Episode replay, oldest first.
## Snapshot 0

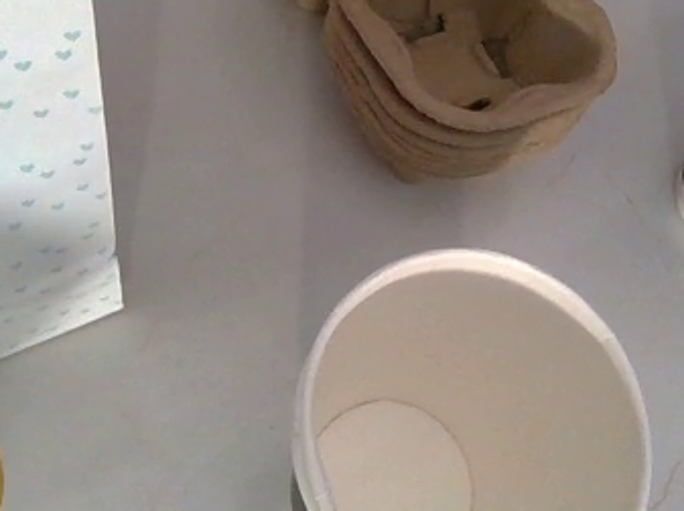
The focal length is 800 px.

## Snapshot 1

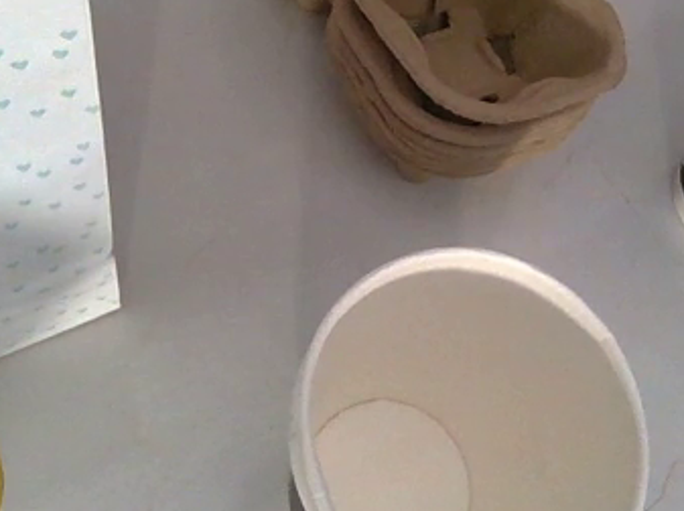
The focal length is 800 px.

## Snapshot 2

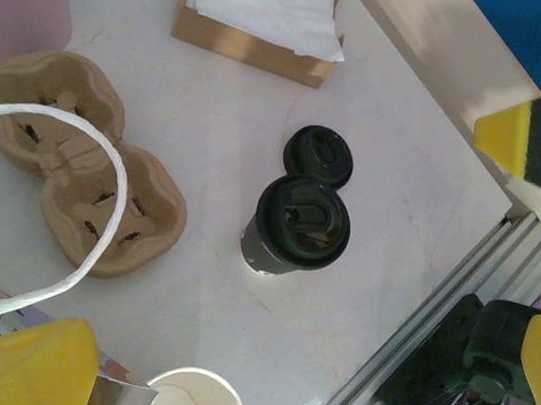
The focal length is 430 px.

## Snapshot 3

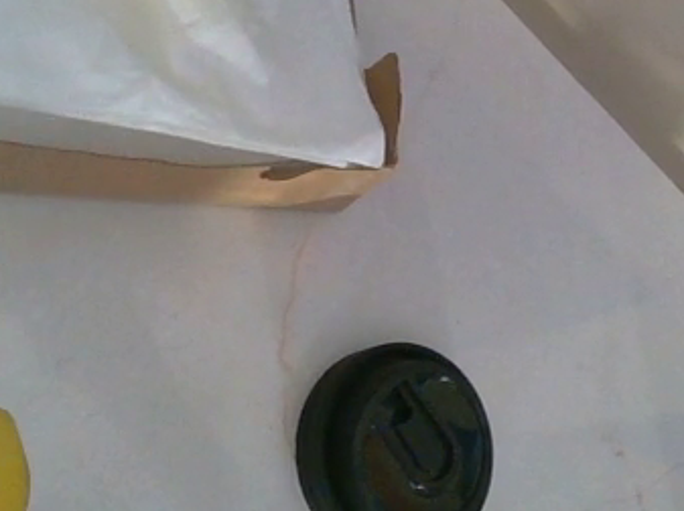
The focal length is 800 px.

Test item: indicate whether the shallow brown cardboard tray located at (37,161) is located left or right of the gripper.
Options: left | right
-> left
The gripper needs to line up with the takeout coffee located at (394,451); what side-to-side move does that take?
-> right: 3 millimetres
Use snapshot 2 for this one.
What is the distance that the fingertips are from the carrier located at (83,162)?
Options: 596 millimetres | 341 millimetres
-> 341 millimetres
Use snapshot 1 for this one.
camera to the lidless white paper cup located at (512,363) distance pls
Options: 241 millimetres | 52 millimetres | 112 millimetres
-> 241 millimetres
